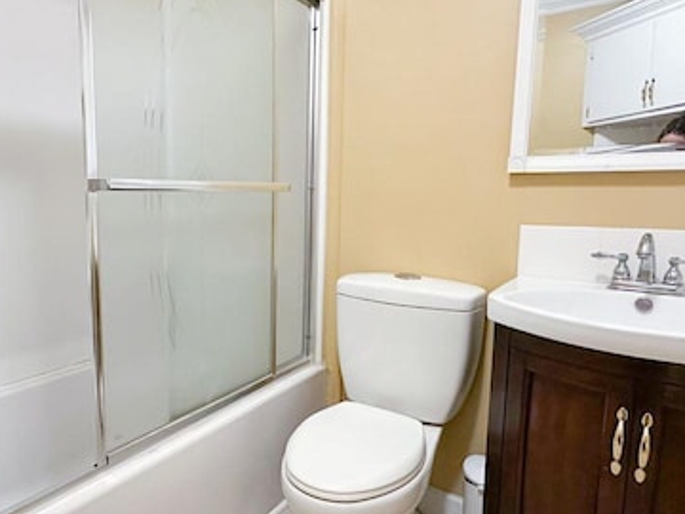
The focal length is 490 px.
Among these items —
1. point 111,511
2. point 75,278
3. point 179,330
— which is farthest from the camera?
point 75,278

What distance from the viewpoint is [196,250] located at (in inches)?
58.0

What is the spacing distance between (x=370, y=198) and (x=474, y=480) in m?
0.92

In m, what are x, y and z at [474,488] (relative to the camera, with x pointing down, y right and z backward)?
(0.66, 0.36, -1.52)

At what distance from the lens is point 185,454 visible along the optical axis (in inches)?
49.7

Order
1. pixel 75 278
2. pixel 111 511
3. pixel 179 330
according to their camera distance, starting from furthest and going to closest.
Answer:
pixel 75 278
pixel 179 330
pixel 111 511

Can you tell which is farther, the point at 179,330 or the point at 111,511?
the point at 179,330

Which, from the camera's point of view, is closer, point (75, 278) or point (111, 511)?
point (111, 511)

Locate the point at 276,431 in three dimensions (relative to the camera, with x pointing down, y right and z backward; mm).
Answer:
(587, -236, -1658)

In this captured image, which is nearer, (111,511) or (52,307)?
(111,511)

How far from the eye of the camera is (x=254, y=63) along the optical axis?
1577mm

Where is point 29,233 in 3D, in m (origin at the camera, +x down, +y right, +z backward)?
(-0.08, -1.09, -1.54)

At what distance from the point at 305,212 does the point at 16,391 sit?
1206 millimetres

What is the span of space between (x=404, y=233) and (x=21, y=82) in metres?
1.39

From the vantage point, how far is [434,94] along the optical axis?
163 centimetres

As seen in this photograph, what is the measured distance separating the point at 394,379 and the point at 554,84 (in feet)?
3.10

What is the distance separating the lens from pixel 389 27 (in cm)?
167

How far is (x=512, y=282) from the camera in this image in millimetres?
1492

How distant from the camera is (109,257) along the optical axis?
3.83 feet

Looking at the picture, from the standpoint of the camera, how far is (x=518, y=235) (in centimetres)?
155

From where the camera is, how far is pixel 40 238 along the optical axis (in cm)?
157

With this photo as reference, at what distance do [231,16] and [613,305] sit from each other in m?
1.32

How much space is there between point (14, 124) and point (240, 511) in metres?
1.46
